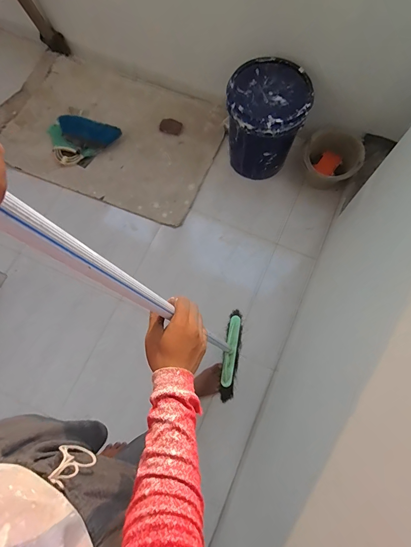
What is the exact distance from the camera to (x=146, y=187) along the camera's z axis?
1485mm

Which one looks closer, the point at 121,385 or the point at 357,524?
the point at 357,524

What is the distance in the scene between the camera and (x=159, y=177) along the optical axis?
4.935 feet

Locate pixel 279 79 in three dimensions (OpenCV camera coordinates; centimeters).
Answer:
(27.3, -71.8, 119.8)

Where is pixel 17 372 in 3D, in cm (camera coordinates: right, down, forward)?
(-70.9, 37.4, 122.3)

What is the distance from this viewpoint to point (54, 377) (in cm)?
120.8

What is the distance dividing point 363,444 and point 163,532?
38.9 cm

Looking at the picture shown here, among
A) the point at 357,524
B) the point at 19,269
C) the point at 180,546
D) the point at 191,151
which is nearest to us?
the point at 180,546

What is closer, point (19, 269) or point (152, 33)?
point (19, 269)

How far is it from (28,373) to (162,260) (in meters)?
0.676

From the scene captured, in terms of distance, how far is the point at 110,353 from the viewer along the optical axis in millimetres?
1247

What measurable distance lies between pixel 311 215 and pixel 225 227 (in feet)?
1.260

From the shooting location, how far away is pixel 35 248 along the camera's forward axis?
1348 mm

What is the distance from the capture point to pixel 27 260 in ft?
4.429

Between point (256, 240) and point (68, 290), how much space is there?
0.816 m

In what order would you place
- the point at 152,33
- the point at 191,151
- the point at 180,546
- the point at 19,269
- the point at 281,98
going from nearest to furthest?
the point at 180,546 → the point at 281,98 → the point at 19,269 → the point at 191,151 → the point at 152,33

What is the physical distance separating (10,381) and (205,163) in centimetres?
120.8

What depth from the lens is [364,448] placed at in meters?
0.542

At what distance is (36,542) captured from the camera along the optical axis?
0.315 metres

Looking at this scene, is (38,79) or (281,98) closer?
(281,98)

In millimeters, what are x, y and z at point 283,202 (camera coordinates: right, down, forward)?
(349, -318, 1444)

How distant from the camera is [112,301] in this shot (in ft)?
4.214

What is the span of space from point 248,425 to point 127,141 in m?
1.334
